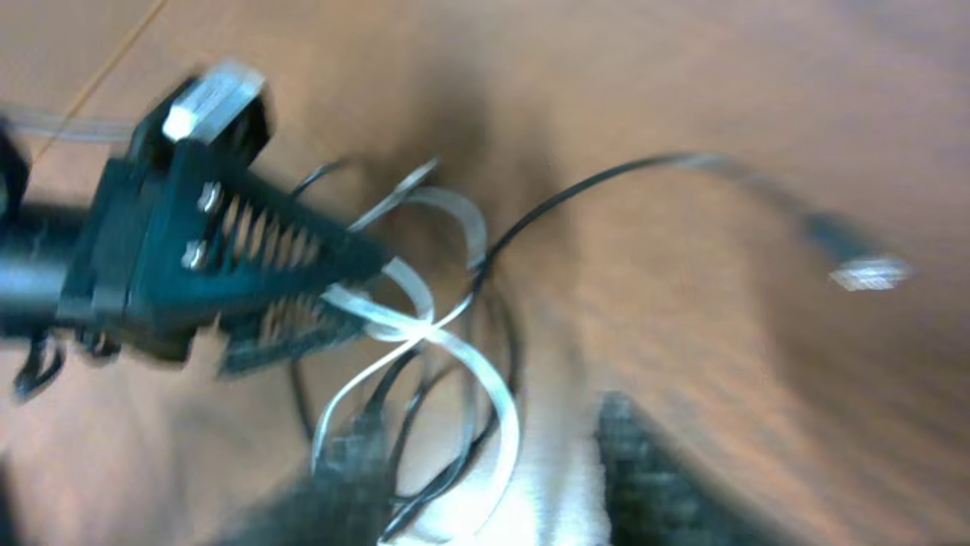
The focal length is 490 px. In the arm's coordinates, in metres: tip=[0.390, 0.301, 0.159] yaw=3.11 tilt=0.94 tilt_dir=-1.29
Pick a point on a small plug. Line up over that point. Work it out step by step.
Small plug: at (870, 270)
Spot straight below the gripper: (618, 486)
Offset right in the image ≈ 0.122 m
Offset up in the image ≈ 0.087 m
Image right, in the arm's axes = (cos(yaw), sin(yaw)) = (cos(3.11), sin(3.11)) = (-1.000, 0.032)
Image up, in the arm's axes = (-sin(yaw), cos(yaw)) = (-0.032, -1.000)
Move = offset right × image right + offset up × image up = 0.122 × (-1.000, 0.032) + 0.087 × (-0.032, -1.000) = (-0.125, -0.083) m
New position = tip + move = (0.390, 0.301) + (-0.125, -0.083) = (0.265, 0.218) m
Length of the move = √((-0.125)² + (-0.083)²) = 0.150 m
Lined up before the move (within 0.02 m)? 0.150 ≥ 0.02, so no
